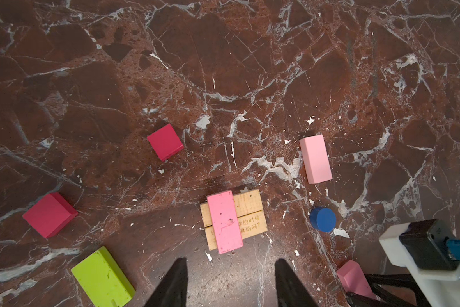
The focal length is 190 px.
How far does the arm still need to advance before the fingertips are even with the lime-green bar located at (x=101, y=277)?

2.5 in

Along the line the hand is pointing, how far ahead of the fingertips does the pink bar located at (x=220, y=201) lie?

4.4 in

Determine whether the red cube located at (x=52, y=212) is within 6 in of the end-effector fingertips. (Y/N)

N

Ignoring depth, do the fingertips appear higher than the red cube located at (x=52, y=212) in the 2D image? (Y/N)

N

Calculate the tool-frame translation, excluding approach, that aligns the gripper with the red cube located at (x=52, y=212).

Left by 7.1 in and down by 1.5 in

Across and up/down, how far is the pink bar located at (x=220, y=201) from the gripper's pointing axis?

Left by 0.5 in and down by 1.7 in

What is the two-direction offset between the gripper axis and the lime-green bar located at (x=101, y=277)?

Left by 5.3 in and down by 3.8 in

